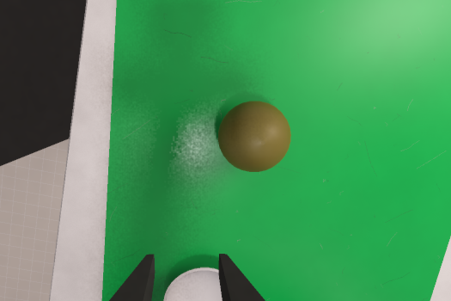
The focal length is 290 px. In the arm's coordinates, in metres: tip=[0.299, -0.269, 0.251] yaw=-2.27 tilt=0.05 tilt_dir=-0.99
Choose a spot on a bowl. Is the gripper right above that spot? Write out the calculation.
Bowl: pixel (195, 291)
Spot straight below the gripper: (183, 145)
Error right in the picture ≈ 0.012 m
Error up in the picture ≈ -0.173 m
Picture right, in the arm's axes = (cos(yaw), sin(yaw)) = (cos(-2.27), sin(-2.27)) = (-0.644, -0.765)
Picture up, in the arm's axes = (-sin(yaw), cos(yaw)) = (0.765, -0.644)
Move = error right × picture right + error up × picture up = 0.012 × (-0.644, -0.765) + (-0.173) × (0.765, -0.644) = (-0.140, 0.102) m
Target = tip + move = (0.299, -0.269) + (-0.140, 0.102) = (0.159, -0.167) m
Length of the move = √((-0.140)² + 0.102²) = 0.173 m
Lined up (within 0.02 m)? 0.173 ≥ 0.02, so no
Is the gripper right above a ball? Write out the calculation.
Ball: pixel (254, 136)
Spot straight below the gripper: (183, 145)
Error right in the picture ≈ 0.058 m
Error up in the picture ≈ 0.019 m
Picture right, in the arm's axes = (cos(yaw), sin(yaw)) = (cos(-2.27), sin(-2.27)) = (-0.644, -0.765)
Picture up, in the arm's axes = (-sin(yaw), cos(yaw)) = (0.765, -0.644)
Move = error right × picture right + error up × picture up = 0.058 × (-0.644, -0.765) + 0.019 × (0.765, -0.644) = (-0.023, -0.057) m
Target = tip + move = (0.299, -0.269) + (-0.023, -0.057) = (0.276, -0.326) m
Length of the move = √((-0.023)² + (-0.057)²) = 0.061 m
Lined up (within 0.02 m)? 0.061 ≥ 0.02, so no
